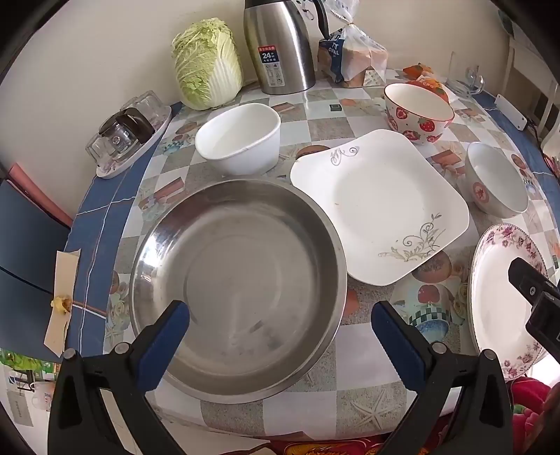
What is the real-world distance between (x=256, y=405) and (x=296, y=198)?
0.660ft

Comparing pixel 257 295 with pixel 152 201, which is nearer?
pixel 257 295

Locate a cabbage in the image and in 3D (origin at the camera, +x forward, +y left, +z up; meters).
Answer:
(206, 63), at (0.274, 0.132, 0.322)

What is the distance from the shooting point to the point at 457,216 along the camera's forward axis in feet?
0.539

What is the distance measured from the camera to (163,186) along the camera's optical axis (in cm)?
30.8

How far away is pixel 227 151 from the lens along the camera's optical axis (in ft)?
0.982

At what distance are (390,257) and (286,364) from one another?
0.432 feet

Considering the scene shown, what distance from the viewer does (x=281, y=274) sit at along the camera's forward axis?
0.677 feet

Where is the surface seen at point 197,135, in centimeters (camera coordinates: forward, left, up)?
(24.5, 10.7, 13.8)

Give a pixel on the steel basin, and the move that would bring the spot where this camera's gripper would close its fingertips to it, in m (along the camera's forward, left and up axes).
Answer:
[238, 284], offset (0.080, 0.041, -0.009)

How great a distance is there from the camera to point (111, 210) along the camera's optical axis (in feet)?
1.057

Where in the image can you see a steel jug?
[280,46]

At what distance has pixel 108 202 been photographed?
1.113 feet

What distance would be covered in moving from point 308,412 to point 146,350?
15.3cm

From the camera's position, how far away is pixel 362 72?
0.294m

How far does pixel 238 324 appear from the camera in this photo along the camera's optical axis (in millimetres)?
192

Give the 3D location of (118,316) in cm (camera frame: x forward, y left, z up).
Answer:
(22.2, 22.2, -10.5)

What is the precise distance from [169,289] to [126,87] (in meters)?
0.616

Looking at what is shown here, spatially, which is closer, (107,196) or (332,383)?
(332,383)

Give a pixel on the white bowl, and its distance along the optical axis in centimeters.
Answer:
(238, 140), 29.6 centimeters
